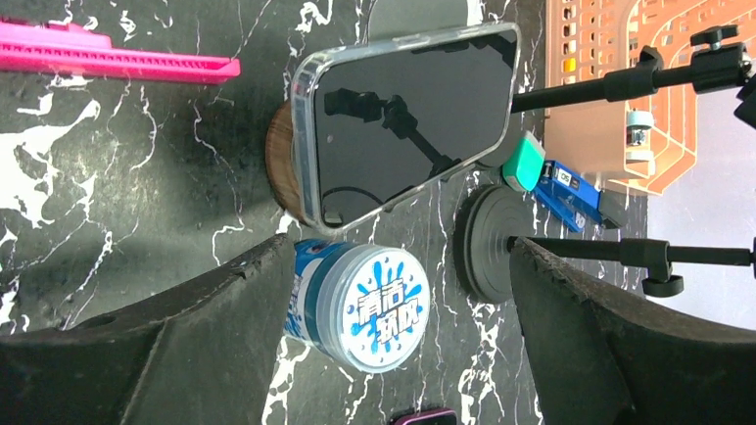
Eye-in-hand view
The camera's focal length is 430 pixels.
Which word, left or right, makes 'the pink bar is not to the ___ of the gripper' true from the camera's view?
Right
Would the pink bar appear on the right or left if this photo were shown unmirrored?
Left
